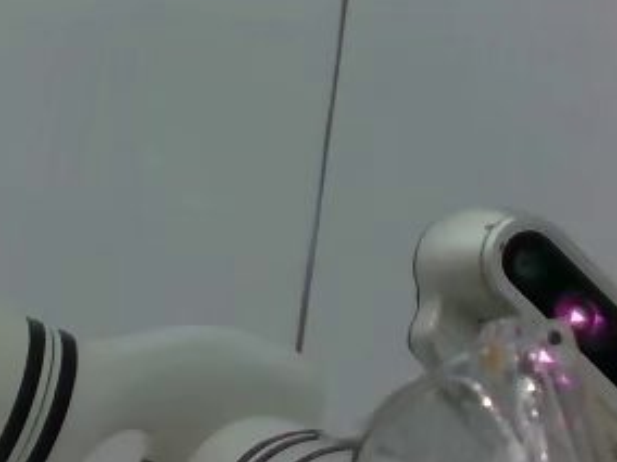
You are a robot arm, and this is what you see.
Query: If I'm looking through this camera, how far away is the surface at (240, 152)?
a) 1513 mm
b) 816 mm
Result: b)
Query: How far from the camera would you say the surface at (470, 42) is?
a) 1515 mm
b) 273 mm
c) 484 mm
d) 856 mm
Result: d)
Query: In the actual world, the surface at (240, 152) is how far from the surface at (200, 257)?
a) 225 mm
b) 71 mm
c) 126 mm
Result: b)
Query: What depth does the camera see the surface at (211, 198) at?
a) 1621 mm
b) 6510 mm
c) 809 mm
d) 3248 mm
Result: c)
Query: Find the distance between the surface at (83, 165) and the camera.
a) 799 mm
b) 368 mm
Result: a)
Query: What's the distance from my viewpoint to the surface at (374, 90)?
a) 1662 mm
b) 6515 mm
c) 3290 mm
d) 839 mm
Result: d)
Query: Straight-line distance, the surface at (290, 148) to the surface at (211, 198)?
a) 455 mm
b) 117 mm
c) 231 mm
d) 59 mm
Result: d)
